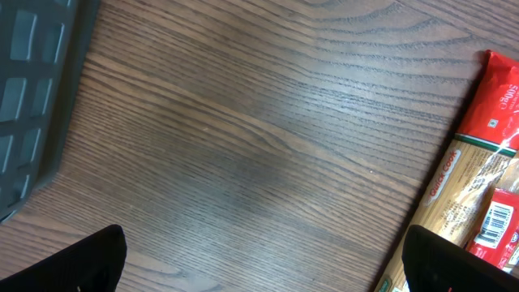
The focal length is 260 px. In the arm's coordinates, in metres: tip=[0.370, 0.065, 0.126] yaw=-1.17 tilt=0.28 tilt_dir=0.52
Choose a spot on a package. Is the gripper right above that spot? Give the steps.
Package: pixel (483, 146)
Going straight down, the gripper lands at: (264, 159)
Gap right in the image ≈ 0.165 m
Gap up in the image ≈ 0.017 m
Image right, in the arm's axes = (cos(yaw), sin(yaw)) = (cos(-1.17), sin(-1.17)) = (0.390, -0.921)
Image up, in the arm's axes = (-sin(yaw), cos(yaw)) = (0.921, 0.390)
Move = gap right × image right + gap up × image up = 0.165 × (0.390, -0.921) + 0.017 × (0.921, 0.390) = (0.080, -0.145) m
New position = tip + move = (0.370, 0.065) + (0.080, -0.145) = (0.450, -0.080) m
Distance to move = √(0.080² + (-0.145)²) = 0.166 m
Lined up (within 0.02 m)? 0.166 ≥ 0.02, so no
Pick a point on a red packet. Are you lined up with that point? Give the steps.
Red packet: pixel (492, 244)
Going straight down, the gripper lands at: (264, 159)
Gap right in the image ≈ 0.165 m
Gap up in the image ≈ -0.051 m
Image right, in the arm's axes = (cos(yaw), sin(yaw)) = (cos(-1.17), sin(-1.17)) = (0.390, -0.921)
Image up, in the arm's axes = (-sin(yaw), cos(yaw)) = (0.921, 0.390)
Move = gap right × image right + gap up × image up = 0.165 × (0.390, -0.921) + (-0.051) × (0.921, 0.390) = (0.017, -0.172) m
New position = tip + move = (0.370, 0.065) + (0.017, -0.172) = (0.387, -0.107) m
Distance to move = √(0.017² + (-0.172)²) = 0.173 m
Lined up (within 0.02 m)? 0.173 ≥ 0.02, so no
